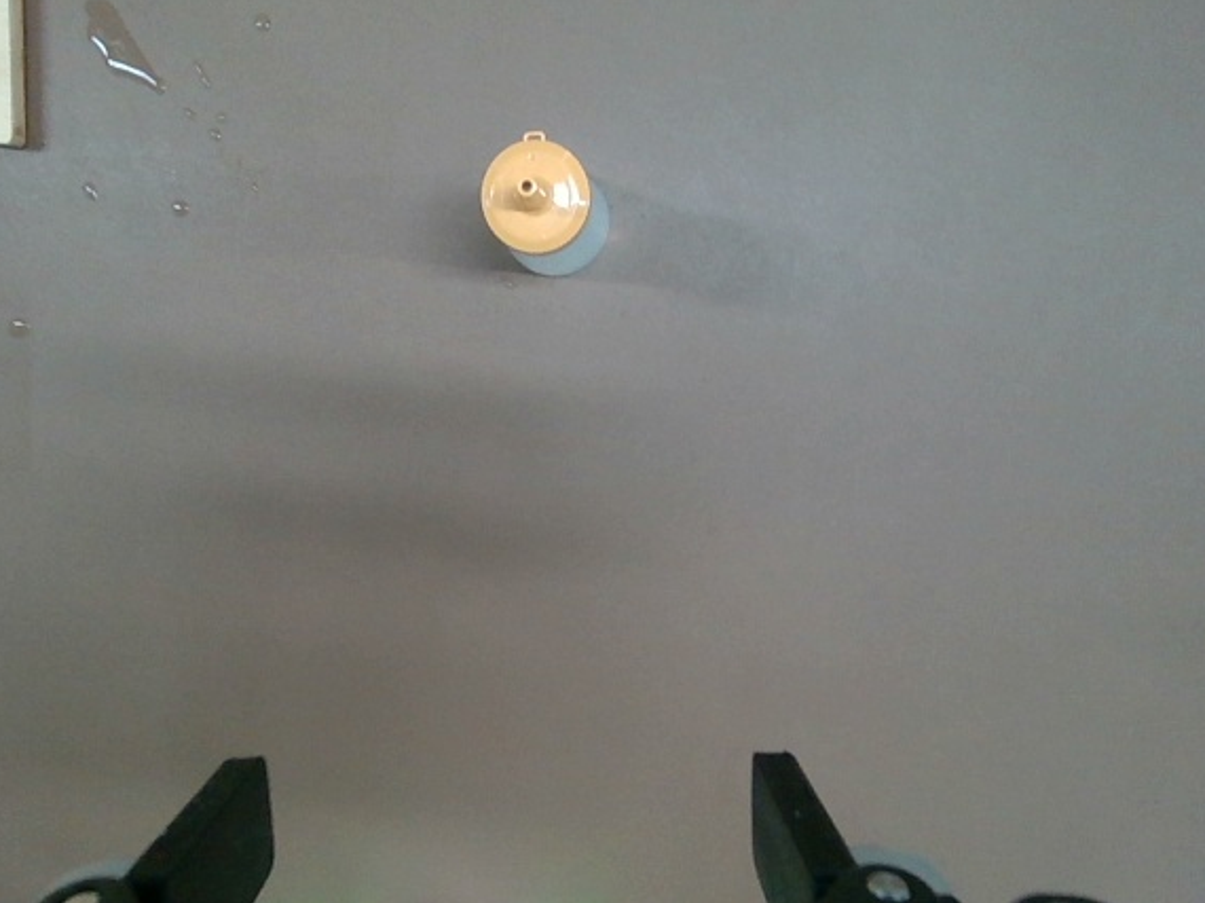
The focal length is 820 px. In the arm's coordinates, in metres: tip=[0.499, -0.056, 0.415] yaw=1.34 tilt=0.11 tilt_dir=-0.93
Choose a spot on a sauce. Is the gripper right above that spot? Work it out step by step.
Sauce: at (540, 206)
Where the gripper would land: (589, 432)
Offset right in the image ≈ -0.017 m
Offset up in the image ≈ 0.136 m
Image right, in the arm's axes = (cos(yaw), sin(yaw)) = (cos(1.34), sin(1.34)) = (0.229, 0.973)
Image up, in the arm's axes = (-sin(yaw), cos(yaw)) = (-0.973, 0.229)
Move = offset right × image right + offset up × image up = -0.017 × (0.229, 0.973) + 0.136 × (-0.973, 0.229) = (-0.136, 0.015) m
Goal = tip + move = (0.499, -0.056) + (-0.136, 0.015) = (0.363, -0.041) m
Distance to move = √((-0.136)² + 0.015²) = 0.137 m
Lined up (within 0.02 m)? 0.137 ≥ 0.02, so no
